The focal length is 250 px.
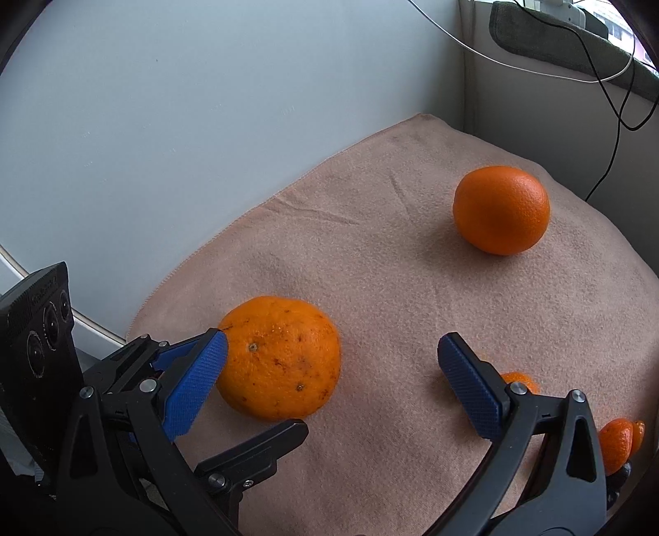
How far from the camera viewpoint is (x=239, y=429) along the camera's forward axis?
0.427 feet

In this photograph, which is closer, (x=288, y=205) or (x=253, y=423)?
(x=253, y=423)

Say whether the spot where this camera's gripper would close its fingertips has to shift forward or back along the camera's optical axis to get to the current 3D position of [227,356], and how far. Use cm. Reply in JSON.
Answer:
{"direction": "back", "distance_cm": 2.1}

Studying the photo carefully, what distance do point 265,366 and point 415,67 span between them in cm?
34.8

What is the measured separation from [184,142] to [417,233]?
0.646 ft

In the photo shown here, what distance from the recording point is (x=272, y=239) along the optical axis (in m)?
0.218

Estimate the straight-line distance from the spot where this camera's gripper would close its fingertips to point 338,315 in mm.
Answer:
34

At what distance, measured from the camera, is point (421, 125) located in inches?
10.81

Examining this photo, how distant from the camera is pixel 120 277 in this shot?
178 millimetres

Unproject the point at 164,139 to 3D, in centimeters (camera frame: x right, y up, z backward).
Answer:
(-12.6, 9.1, -14.6)

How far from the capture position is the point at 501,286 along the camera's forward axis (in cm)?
14.7

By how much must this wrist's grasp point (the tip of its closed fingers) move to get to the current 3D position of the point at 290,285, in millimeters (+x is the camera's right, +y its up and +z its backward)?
(-31, 18, -56)

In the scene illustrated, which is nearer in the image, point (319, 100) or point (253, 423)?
point (253, 423)

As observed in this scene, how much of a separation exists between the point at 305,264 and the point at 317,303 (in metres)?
0.035

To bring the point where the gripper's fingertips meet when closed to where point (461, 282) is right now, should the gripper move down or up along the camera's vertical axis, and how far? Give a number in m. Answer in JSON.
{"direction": "up", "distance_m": 0.022}

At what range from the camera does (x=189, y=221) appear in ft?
0.659

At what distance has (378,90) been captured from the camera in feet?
0.774

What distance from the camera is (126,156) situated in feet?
0.432

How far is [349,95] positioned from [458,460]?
311mm

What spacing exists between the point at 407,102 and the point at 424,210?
0.178m

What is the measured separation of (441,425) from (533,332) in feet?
0.277

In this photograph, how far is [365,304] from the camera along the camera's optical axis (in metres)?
0.164

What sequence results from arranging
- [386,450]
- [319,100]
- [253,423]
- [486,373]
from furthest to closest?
1. [319,100]
2. [253,423]
3. [386,450]
4. [486,373]

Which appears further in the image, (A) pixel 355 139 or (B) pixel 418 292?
(A) pixel 355 139

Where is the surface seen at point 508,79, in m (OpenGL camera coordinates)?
(0.268, 0.272, -0.235)

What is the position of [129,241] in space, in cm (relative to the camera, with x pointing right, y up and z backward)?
(-17.6, 1.6, -16.9)

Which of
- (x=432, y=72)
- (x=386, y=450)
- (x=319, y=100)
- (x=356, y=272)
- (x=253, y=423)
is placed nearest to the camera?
(x=386, y=450)
